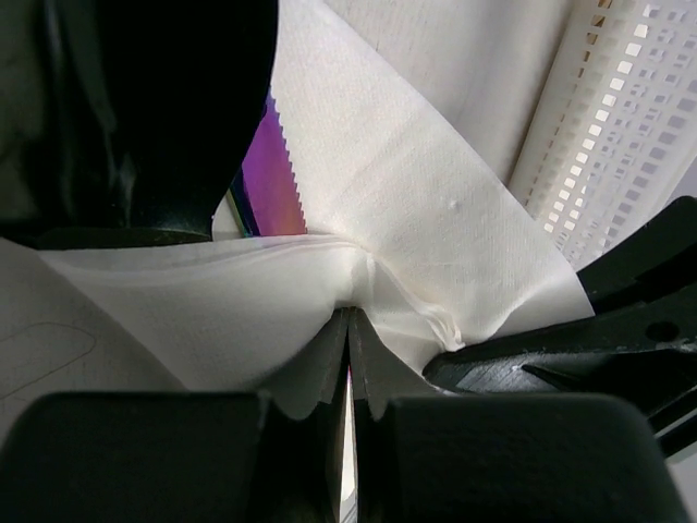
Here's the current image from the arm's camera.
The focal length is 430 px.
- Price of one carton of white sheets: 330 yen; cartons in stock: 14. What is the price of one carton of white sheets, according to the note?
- 330 yen
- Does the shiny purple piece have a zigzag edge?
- Yes, its right edge is cut in a zigzag.
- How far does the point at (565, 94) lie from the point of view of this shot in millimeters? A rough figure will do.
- 312 mm
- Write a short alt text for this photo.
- Black gripper jaws pinch a folded white sheet of soft material.
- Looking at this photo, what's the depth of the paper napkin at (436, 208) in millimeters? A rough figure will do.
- 142 mm
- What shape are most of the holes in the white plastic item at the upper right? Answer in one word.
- Square
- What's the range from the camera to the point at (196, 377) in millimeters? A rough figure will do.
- 103 mm
